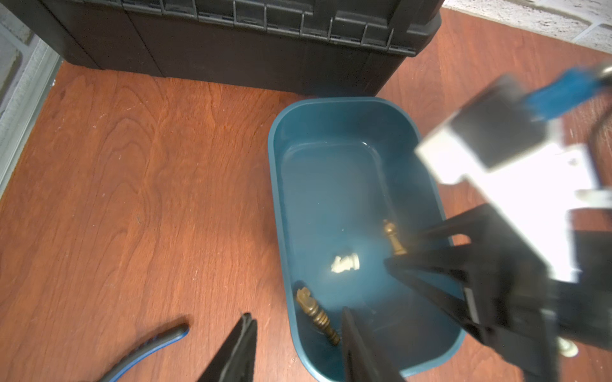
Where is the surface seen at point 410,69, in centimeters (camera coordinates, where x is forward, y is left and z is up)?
(34.8, -17.6, 19.0)

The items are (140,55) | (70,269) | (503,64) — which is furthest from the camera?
(503,64)

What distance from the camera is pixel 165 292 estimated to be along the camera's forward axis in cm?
22.0

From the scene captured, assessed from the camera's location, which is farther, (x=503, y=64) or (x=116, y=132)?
(x=503, y=64)

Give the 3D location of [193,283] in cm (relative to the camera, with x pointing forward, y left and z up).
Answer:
(22.5, 11.4, -8.8)

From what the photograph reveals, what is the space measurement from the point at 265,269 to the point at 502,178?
21.1 cm

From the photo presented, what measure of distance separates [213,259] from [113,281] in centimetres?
9.6

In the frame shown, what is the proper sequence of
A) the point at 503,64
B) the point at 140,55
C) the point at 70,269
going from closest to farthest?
the point at 70,269, the point at 140,55, the point at 503,64

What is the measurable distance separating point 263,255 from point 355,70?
0.225 m

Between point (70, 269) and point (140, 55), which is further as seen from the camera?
point (140, 55)

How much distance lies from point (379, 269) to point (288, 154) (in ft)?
0.553

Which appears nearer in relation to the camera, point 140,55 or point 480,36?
point 140,55

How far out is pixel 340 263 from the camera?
244 mm

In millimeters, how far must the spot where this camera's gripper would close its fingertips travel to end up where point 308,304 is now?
136

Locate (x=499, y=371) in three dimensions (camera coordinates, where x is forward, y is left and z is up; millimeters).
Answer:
(253, -235, -196)

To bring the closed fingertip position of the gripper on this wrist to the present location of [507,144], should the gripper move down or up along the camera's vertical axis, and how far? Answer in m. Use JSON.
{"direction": "up", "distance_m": 0.073}

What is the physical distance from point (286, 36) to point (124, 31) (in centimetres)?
15.4

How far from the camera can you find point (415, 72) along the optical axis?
1.143 ft

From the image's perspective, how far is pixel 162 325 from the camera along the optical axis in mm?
212

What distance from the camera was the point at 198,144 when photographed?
0.859ft

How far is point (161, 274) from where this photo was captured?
223 mm

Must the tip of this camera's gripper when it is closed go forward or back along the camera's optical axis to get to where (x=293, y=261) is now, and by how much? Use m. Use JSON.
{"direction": "forward", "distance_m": 0.144}

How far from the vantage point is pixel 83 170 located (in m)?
0.237

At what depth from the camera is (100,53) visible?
0.771 ft

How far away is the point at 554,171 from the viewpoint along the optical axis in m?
0.097

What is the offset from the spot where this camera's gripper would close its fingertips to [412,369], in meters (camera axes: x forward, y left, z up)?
(0.081, -0.091, -0.085)

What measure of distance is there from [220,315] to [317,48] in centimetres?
27.6
